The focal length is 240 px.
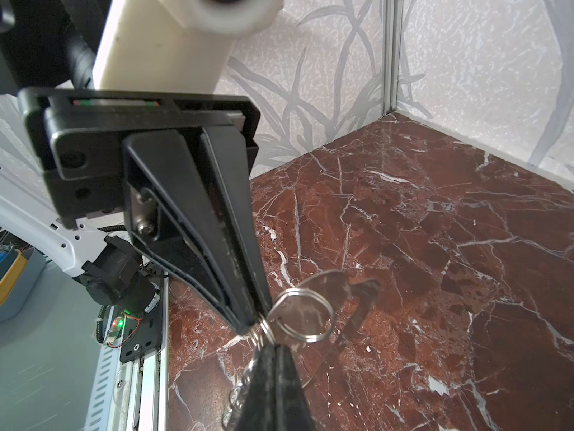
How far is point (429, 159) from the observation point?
55.5 cm

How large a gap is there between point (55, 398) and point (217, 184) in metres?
0.536

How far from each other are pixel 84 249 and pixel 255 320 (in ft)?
1.255

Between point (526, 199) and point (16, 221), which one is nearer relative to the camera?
point (16, 221)

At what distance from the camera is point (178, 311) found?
43.8 cm

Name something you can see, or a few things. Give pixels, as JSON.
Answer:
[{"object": "larger split ring", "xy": [303, 315]}]

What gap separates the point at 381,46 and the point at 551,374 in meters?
0.720

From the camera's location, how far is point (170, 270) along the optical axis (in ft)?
0.377

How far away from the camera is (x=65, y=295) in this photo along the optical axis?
20.88 inches

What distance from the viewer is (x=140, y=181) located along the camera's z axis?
9.5 cm

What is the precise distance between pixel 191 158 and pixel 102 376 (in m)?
0.477

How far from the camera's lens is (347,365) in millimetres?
322

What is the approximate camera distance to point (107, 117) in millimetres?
85

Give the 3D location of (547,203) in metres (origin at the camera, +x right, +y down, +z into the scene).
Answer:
(0.416, -0.018, 0.416)

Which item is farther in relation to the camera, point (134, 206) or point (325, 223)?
point (325, 223)

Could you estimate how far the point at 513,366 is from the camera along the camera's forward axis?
0.947 ft

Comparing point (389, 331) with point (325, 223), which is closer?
point (389, 331)

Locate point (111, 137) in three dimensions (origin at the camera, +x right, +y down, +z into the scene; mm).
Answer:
(-64, -26, 84)
